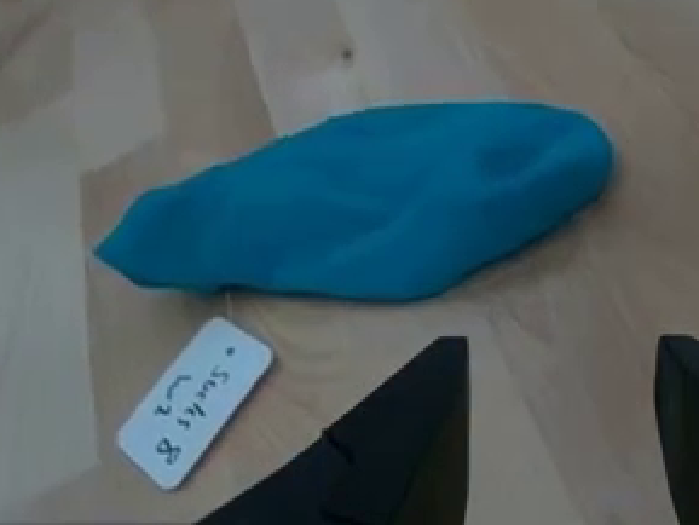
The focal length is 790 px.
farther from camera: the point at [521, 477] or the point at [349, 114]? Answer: the point at [349, 114]
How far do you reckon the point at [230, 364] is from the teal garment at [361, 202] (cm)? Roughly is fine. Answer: 7cm
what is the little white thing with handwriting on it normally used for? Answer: it's a tag used for labeling an item.
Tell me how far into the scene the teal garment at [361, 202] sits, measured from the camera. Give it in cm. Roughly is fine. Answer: 27cm
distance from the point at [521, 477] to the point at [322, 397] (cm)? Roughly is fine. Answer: 7cm
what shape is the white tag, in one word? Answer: rectangular
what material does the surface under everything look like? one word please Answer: wood
